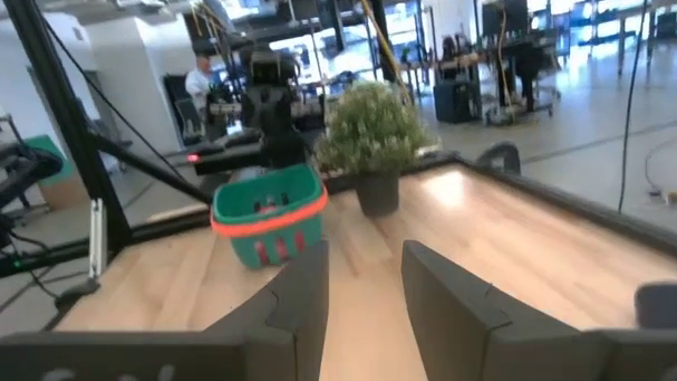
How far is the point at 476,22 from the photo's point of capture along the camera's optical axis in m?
4.424

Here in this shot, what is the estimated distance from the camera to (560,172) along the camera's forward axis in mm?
2874

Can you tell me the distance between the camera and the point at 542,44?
443.2 centimetres

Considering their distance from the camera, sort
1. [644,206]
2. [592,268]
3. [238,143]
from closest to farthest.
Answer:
[592,268] < [238,143] < [644,206]

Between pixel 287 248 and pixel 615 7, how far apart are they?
599.3cm

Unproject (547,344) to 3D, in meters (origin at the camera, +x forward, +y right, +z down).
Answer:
(0.047, 0.027, 0.020)

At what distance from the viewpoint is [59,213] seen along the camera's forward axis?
445.1cm

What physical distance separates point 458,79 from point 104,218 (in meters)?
4.813

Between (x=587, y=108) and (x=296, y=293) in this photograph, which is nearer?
(x=296, y=293)

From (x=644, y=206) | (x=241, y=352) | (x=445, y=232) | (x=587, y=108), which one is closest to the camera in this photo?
(x=241, y=352)

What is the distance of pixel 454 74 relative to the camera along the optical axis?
4816 mm

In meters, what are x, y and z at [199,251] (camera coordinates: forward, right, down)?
(0.638, -0.248, 0.109)

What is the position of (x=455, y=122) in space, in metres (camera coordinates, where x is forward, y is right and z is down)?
(5.157, 1.674, -0.973)

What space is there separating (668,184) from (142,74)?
5.825 m

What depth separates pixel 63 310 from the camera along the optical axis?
1.763 feet

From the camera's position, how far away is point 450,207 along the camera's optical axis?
601 millimetres

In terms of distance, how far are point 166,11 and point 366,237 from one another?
5.484 metres

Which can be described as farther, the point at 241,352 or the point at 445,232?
the point at 445,232

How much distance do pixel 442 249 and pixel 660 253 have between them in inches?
9.01

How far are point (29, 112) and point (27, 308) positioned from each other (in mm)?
5309

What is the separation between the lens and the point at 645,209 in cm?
211.7

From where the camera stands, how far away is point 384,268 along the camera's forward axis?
0.466m

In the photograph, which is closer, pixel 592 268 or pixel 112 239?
pixel 592 268
